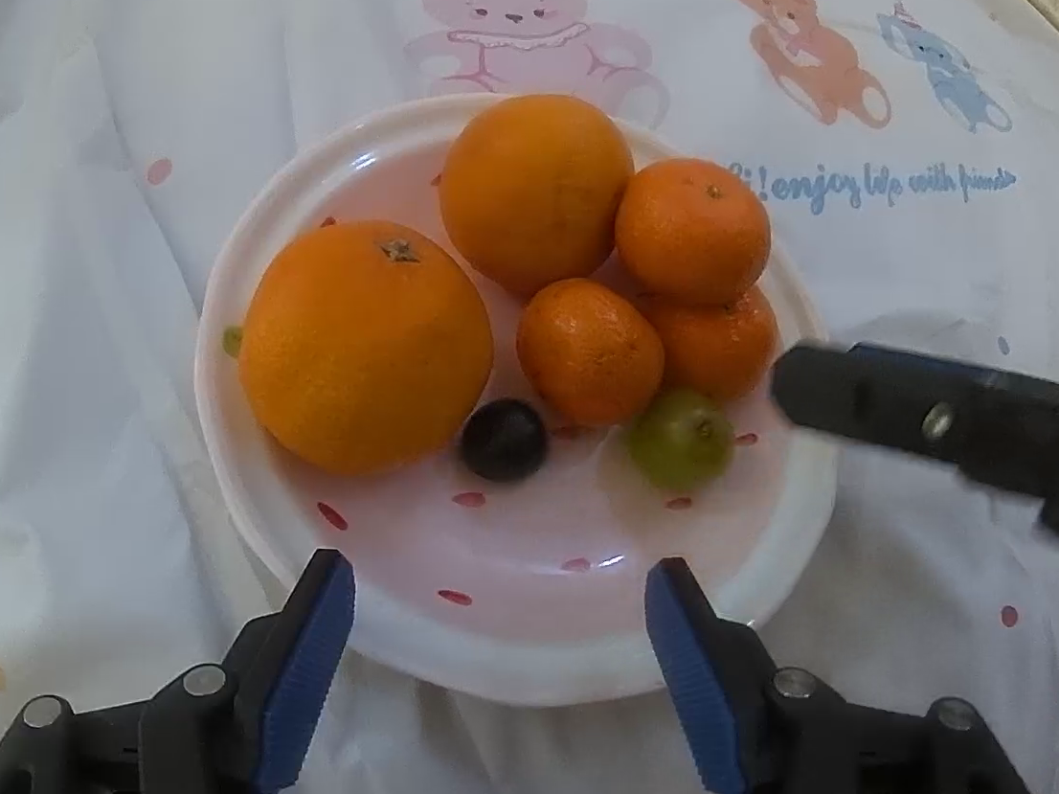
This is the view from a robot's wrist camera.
direction to move the green fruit at pixel 683,439 to reach the pink spotted plate at pixel 491,590, left or right: left
Along the image's vertical axis, the pink spotted plate at pixel 491,590 is displaced from the white cloth at pixel 92,19 in this direction: down.
Vertical direction in the photo, the green fruit at pixel 683,439 to the white cloth at pixel 92,19: up.
Compared with the pink spotted plate at pixel 491,590, the white cloth at pixel 92,19 sits to the left in the photo.
